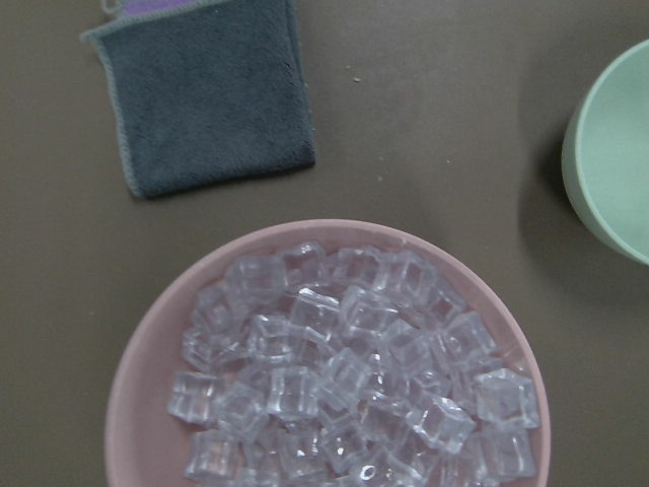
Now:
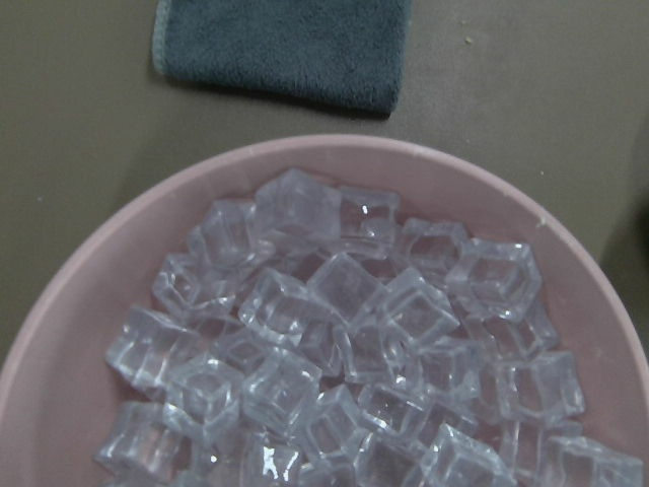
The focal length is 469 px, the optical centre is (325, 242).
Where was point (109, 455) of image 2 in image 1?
[192, 471]
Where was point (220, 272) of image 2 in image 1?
[220, 333]
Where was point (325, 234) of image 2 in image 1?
[281, 283]
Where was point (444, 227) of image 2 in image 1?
[361, 250]
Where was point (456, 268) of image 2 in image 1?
[378, 276]
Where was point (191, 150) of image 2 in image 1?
[180, 241]
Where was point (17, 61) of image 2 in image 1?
[40, 222]
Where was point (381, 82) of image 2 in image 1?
[297, 145]
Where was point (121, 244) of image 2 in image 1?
[148, 343]
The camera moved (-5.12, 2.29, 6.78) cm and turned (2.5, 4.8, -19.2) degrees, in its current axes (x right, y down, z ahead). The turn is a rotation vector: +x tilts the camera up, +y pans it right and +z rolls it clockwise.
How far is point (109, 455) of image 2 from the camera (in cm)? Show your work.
Same point in image 1: (192, 471)
Lens distortion: small
With the camera's turn undone = (192, 471) rotated by (-2.5, -4.8, 19.2) degrees = (70, 438)
Disparity in x = 70 − 109 = -39 px
Pixels from centre = 70 − 325 = -255 px
Depth = (focal length × move right − pixels from centre × move ahead) ÷ disparity = (469 × (-5.12) − (-255) × 6.78) ÷ (-39) = (-2401.28 − (-1728.9)) ÷ (-39) = -672.38 ÷ (-39) = 17.2 cm
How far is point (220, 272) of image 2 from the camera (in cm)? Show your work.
Same point in image 1: (220, 333)
Lens distortion: small
With the camera's turn undone = (220, 333) rotated by (-2.5, -4.8, 19.2) degrees = (149, 309)
Disparity in x = 149 − 220 = -71 px
Pixels from centre = 149 − 325 = -176 px
Depth = (focal length × move right − pixels from centre × move ahead) ÷ disparity = (469 × (-5.12) − (-176) × 6.78) ÷ (-71) = (-2401.28 − (-1193.28)) ÷ (-71) = -1208 ÷ (-71) = 17.0 cm
